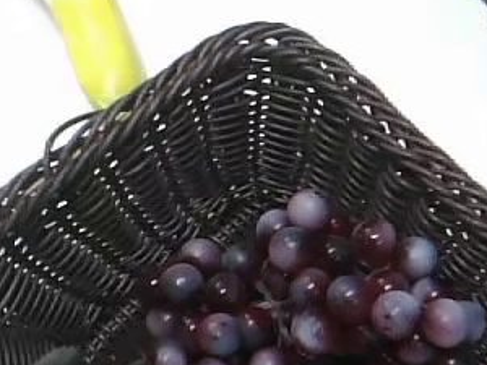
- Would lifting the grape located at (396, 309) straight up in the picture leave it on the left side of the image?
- no
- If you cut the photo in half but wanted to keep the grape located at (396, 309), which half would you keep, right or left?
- right
